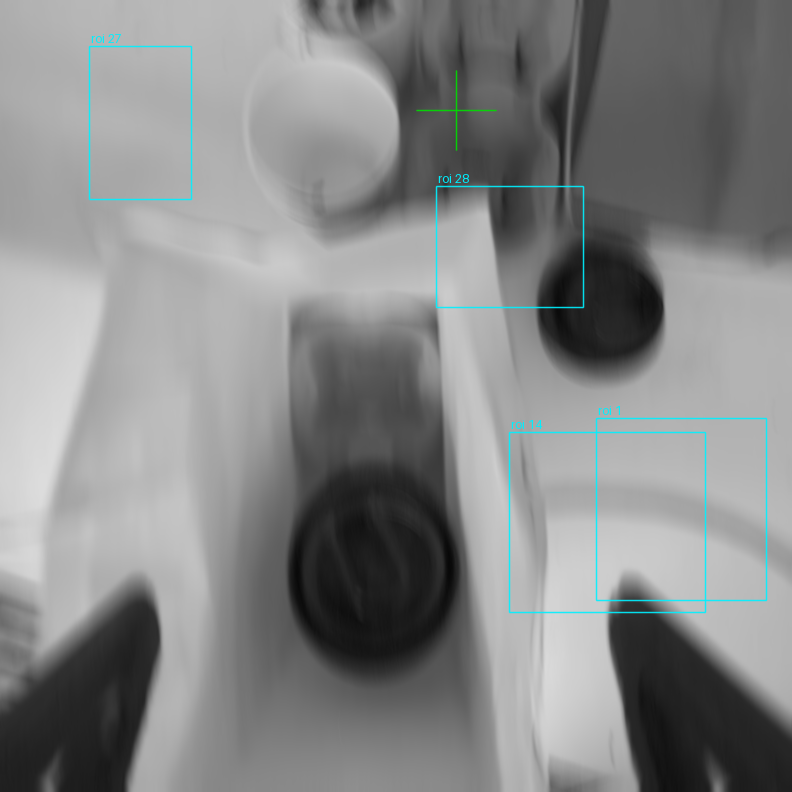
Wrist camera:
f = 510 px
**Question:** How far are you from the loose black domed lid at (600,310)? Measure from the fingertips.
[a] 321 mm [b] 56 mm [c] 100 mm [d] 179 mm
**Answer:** a

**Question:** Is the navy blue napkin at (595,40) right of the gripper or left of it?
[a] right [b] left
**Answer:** a

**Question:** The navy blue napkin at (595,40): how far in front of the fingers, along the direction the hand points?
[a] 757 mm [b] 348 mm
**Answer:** b

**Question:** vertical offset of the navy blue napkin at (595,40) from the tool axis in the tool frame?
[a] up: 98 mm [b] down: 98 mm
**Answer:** a

